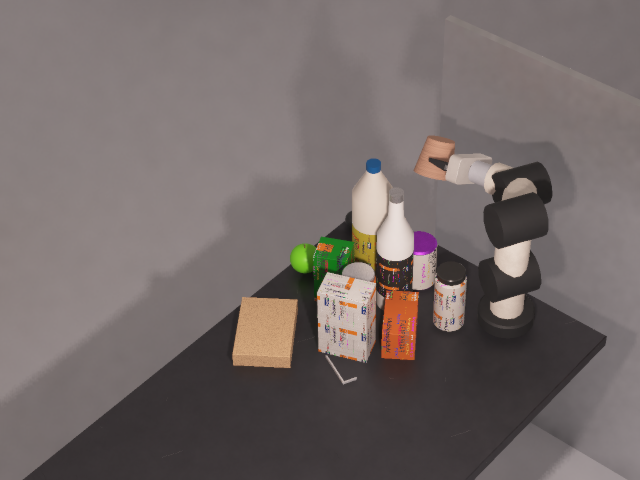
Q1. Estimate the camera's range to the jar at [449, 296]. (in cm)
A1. 305

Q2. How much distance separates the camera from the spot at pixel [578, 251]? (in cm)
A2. 348

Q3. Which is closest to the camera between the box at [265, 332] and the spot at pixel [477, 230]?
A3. box at [265, 332]

